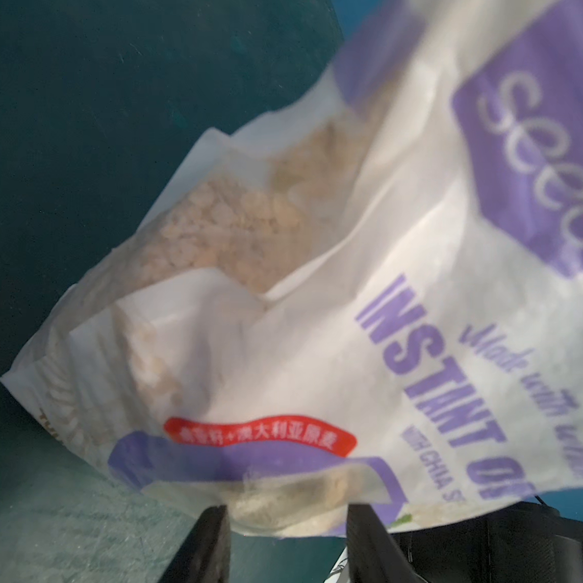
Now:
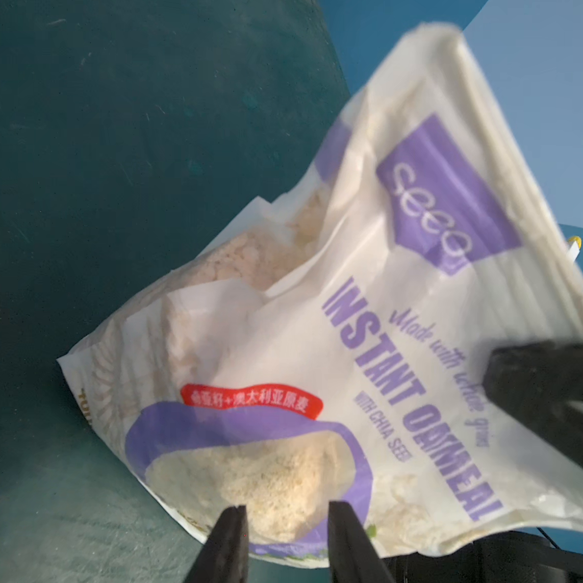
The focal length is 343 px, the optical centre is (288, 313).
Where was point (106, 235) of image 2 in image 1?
[78, 194]
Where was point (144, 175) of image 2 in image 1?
[119, 125]
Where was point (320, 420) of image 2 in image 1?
moved
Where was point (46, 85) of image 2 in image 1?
out of view
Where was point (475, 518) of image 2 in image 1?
moved
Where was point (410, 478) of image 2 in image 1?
moved
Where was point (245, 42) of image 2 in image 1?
out of view
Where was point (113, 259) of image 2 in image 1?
[88, 222]
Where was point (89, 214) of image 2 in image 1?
[56, 169]
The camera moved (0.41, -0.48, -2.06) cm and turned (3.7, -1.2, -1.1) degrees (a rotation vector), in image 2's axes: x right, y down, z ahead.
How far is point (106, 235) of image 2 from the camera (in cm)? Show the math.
Match in image 1: (78, 194)
Lens distortion: small, but non-square pixels can throw off triangulation
Estimated depth ≈ 20.6 cm
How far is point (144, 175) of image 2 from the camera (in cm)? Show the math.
Match in image 1: (119, 125)
Lens distortion: small, but non-square pixels can throw off triangulation
Estimated depth ≈ 23.2 cm
